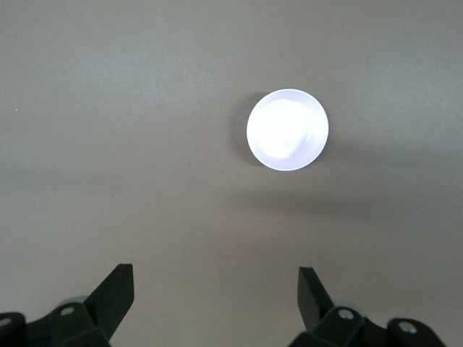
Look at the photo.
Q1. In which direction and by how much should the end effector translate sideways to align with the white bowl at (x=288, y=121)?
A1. That's 9.6 centimetres right.

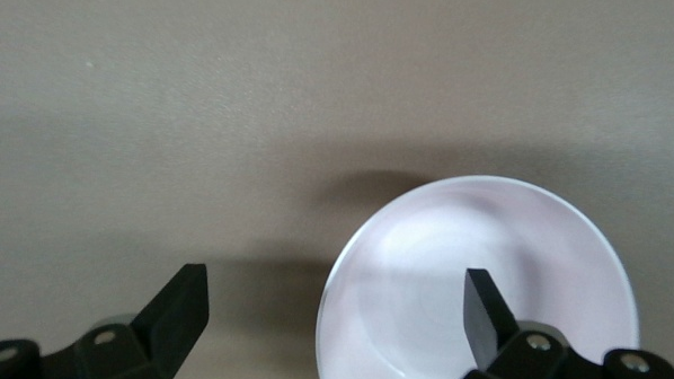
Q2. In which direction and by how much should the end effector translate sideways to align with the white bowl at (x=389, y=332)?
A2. That's 2.1 centimetres right.

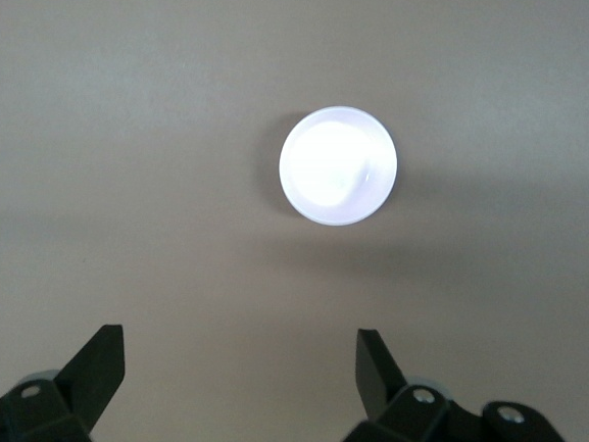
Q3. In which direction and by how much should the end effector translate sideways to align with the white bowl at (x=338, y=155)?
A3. That's 8.9 centimetres right.

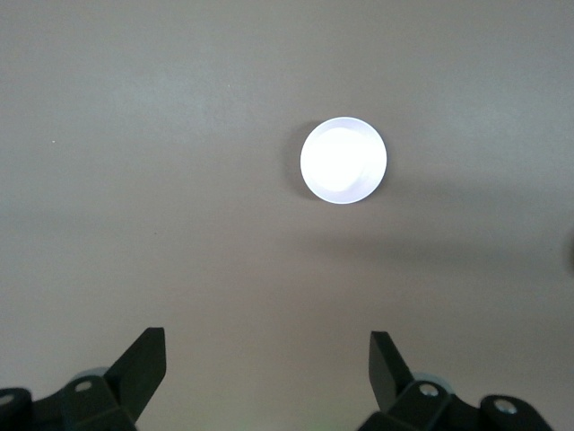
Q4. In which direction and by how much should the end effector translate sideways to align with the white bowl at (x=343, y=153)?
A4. That's 9.0 centimetres right.

